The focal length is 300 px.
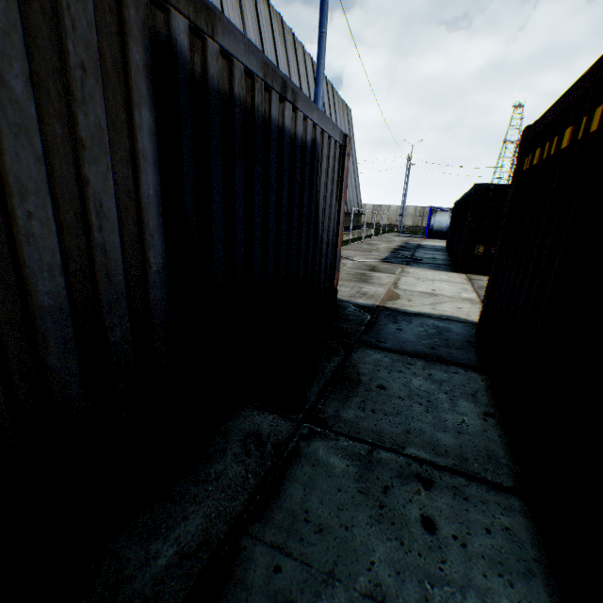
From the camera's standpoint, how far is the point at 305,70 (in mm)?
18391

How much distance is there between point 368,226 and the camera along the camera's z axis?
4678 centimetres

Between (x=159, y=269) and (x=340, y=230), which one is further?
(x=340, y=230)

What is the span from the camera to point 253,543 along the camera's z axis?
5.48 ft

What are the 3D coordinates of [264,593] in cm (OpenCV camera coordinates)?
(-18, 141, 145)

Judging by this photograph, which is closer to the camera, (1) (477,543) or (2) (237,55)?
(1) (477,543)

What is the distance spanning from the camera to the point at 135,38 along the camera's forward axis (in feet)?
5.00

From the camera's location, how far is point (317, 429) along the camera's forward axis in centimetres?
258

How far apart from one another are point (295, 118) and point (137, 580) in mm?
3866

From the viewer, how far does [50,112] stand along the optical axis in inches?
49.9

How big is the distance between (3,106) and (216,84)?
1348mm

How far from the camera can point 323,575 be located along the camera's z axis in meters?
1.54

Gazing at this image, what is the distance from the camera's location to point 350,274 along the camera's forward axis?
9.41 meters

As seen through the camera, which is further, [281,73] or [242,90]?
[281,73]

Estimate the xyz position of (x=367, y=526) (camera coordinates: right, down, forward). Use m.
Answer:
(0.40, 1.34, 1.80)

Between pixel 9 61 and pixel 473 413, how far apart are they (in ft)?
12.5

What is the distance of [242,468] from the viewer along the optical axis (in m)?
2.14

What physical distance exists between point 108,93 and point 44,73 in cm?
28

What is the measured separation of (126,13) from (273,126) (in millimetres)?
1526

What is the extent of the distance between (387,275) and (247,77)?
7.91 metres

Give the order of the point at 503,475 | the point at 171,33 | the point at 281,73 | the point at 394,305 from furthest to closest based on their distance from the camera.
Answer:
the point at 394,305, the point at 281,73, the point at 503,475, the point at 171,33

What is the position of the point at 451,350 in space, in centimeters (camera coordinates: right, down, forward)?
(215, 69, 432)

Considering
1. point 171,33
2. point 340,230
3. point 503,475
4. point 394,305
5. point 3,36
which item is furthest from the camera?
point 394,305
